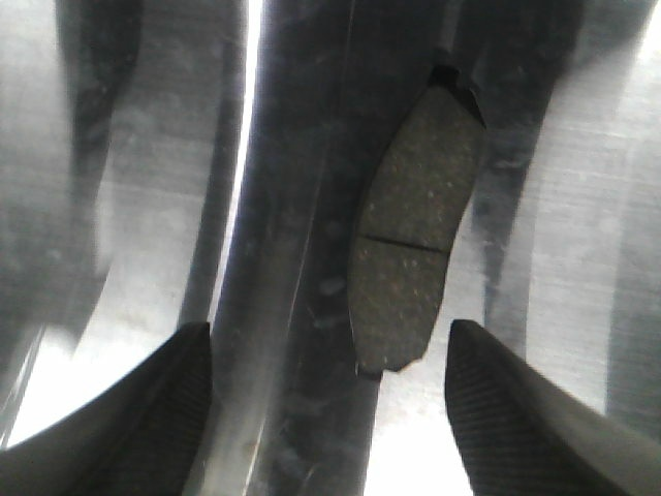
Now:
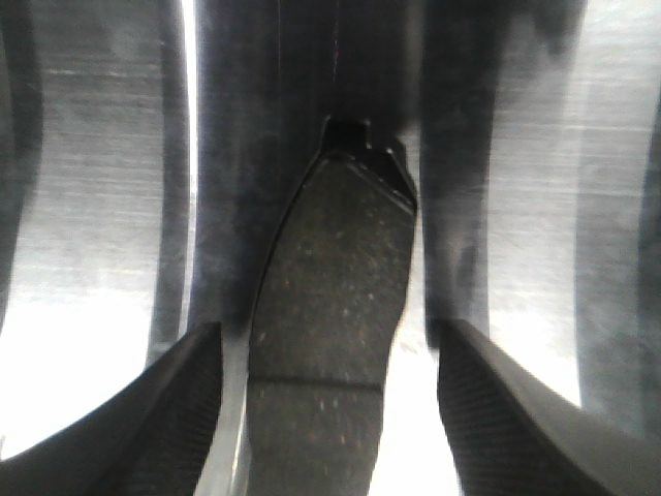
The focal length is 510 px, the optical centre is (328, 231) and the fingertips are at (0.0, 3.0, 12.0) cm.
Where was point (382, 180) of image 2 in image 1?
[466, 106]
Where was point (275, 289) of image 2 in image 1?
[385, 173]
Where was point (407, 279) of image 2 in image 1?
[474, 173]
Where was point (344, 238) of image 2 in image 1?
[437, 140]
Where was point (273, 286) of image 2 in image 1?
[384, 171]
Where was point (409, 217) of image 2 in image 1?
[481, 132]
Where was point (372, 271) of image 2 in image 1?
[452, 165]
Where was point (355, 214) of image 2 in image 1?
[447, 124]
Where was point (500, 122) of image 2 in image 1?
[563, 73]
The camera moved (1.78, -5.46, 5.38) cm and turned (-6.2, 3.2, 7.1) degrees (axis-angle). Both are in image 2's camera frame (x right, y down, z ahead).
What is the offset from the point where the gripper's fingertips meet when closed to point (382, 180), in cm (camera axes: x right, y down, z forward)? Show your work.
Match in image 1: (466, 106)
Lens distortion: small
Corrected for the turn = (466, 106) rotated by (6.2, -3.2, -7.1) degrees = (420, 33)
Parallax in y = 33 - 180 = -147 px
Pixels from centre = 33 - 231 = -198 px
Depth = (focal length * move down - pixels from centre * move ahead) / parallax = (510 * (-5.46) - (-198) * 5.38) / (-147) = (-2784.6 - (-1065.24)) / (-147) = -1719.36 / (-147) = 11.7 cm
Right of the camera = (x - centre x) * depth / focal length = (382 - 328) * 11.7 / 510 = 1.2 cm
Down from the camera = (y - centre y) * depth / focal length = (180 - 231) * 11.7 / 510 = -1.2 cm
Offset = (right, down, depth) - fingertips = (1.2, -1.2, 11.7) - (0.0, 3.0, 12.0) = (1.2, -4.2, -0.3) cm
If I closed now, would that point be between the fingertips? no
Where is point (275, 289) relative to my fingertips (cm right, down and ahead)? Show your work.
Match in image 1: (385, 173)
Lens distortion: small
Corrected for the turn = (385, 173) rotated by (6.2, -3.2, -7.1) degrees = (346, 112)
Parallax in y = 112 - 289 = -177 px
Pixels from centre = 112 - 231 = -119 px
Depth = (focal length * move down - pixels from centre * move ahead) / parallax = (510 * (-5.46) - (-119) * 5.38) / (-177) = (-2784.6 - (-640.22)) / (-177) = -2144.38 / (-177) = 12.1 cm
Right of the camera = (x - centre x) * depth / focal length = (275 - 328) * 12.1 / 510 = -1.3 cm
Down from the camera = (y - centre y) * depth / focal length = (289 - 231) * 12.1 / 510 = 1.4 cm
Offset = (right, down, depth) - fingertips = (-1.3, 1.4, 12.1) - (0.0, 3.0, 12.0) = (-1.3, -1.6, 0.1) cm
If I closed now, would that point be between the fingertips? maybe
